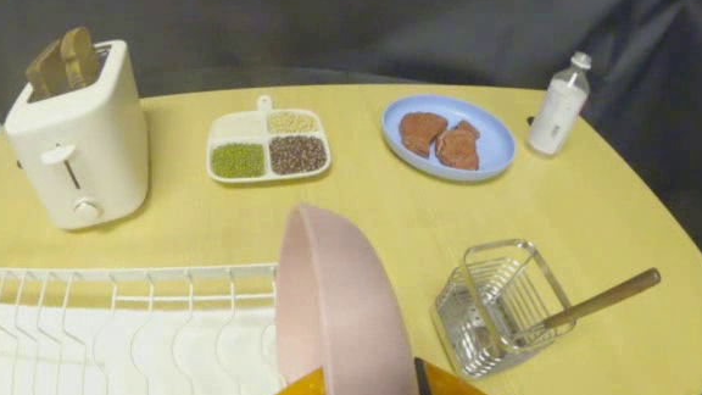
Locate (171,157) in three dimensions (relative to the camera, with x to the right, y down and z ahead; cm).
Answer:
(-24.8, -6.4, 50.8)

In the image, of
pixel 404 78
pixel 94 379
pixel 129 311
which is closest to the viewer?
pixel 94 379

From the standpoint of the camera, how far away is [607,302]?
0.22m

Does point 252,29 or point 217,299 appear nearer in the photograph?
point 217,299

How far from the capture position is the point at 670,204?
2.974ft

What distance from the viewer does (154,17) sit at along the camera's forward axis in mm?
627

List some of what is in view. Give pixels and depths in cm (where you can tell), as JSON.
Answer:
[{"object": "small white bottle", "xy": [561, 105], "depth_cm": 53.8}, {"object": "small wire basket", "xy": [497, 309]}, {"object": "white wire dish rack", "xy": [85, 370]}, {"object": "pink plate", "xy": [344, 333]}, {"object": "yellow table", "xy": [379, 223], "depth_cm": 45.6}, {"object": "brown wooden handle", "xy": [603, 298], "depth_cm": 22.3}]

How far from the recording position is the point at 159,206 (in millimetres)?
440

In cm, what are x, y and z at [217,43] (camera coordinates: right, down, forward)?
(-27.4, -35.6, 71.8)

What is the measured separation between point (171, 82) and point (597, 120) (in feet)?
3.68

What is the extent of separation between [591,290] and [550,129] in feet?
1.00

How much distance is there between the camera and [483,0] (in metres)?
0.72

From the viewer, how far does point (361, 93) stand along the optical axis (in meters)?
0.68

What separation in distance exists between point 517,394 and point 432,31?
77.9 cm

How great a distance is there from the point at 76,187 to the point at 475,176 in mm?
485

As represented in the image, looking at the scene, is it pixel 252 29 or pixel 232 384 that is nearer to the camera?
pixel 232 384

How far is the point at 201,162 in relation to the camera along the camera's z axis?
1.659 feet

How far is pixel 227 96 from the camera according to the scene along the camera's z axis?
0.64m
